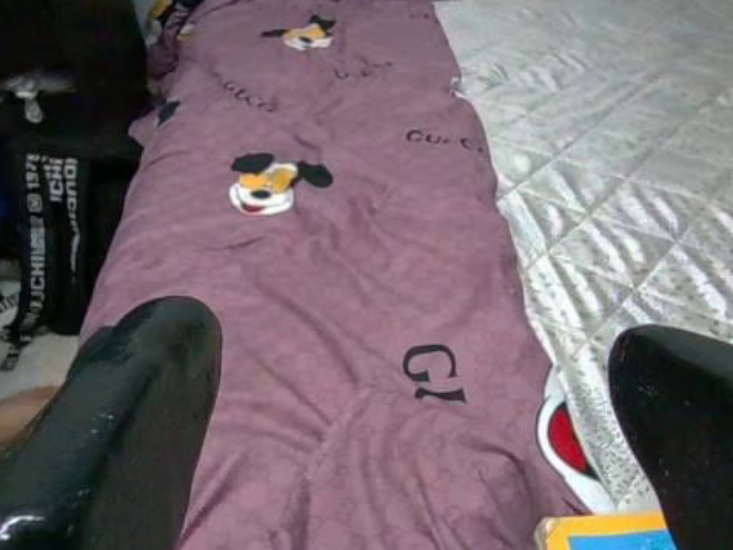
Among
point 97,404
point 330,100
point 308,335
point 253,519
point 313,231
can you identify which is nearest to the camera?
point 97,404

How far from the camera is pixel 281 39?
1089 millimetres

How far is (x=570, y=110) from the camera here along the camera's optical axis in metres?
0.92

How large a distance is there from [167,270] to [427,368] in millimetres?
294

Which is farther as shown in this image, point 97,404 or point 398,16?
point 398,16

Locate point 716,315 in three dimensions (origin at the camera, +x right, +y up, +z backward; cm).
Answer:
(32.9, -3.8, -57.8)

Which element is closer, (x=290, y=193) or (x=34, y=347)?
(x=290, y=193)

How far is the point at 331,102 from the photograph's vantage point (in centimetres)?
90.2

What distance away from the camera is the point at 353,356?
0.52 meters

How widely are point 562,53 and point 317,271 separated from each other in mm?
714

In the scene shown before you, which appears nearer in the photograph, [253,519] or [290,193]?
[253,519]

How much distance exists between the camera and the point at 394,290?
1.896 ft

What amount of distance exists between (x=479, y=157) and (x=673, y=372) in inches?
28.36

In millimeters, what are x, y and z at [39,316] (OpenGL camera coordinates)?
(-576, -74, -1109)

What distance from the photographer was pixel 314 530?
14.56 inches

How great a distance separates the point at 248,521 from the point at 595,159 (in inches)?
24.69

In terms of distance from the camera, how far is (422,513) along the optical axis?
367 mm

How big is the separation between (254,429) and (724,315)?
1.448 feet

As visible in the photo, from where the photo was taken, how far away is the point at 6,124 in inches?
41.62

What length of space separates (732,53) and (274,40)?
77.5 cm

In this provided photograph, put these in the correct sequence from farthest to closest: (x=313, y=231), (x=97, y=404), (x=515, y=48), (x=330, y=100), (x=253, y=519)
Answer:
(x=515, y=48), (x=330, y=100), (x=313, y=231), (x=253, y=519), (x=97, y=404)

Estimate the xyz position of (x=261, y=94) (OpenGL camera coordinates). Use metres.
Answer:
(-0.153, 0.261, -0.926)

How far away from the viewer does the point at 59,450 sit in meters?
0.06
